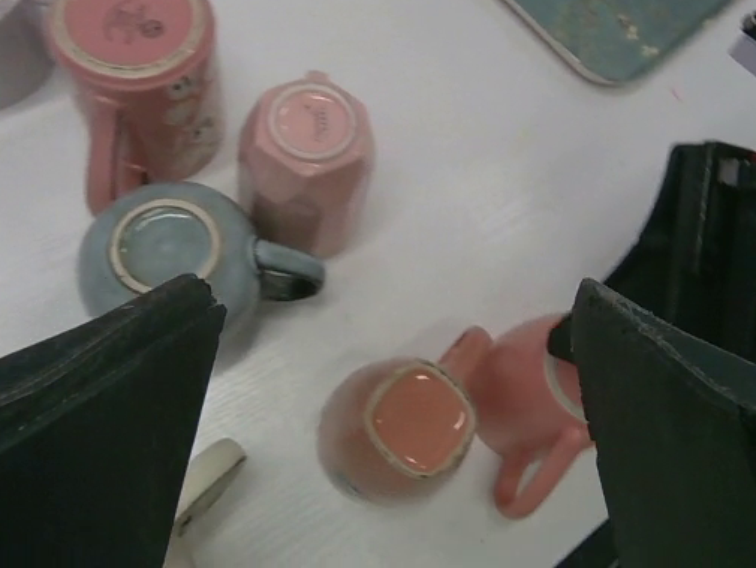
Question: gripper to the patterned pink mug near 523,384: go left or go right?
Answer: Right.

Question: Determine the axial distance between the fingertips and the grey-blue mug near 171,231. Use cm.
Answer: 11.9 centimetres.

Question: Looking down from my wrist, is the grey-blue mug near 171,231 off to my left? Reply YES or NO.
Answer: YES.

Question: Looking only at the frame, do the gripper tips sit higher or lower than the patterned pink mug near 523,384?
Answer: Higher.

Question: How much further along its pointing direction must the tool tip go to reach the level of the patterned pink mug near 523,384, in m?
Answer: 0.061 metres.

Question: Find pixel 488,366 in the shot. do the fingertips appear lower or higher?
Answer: Higher.

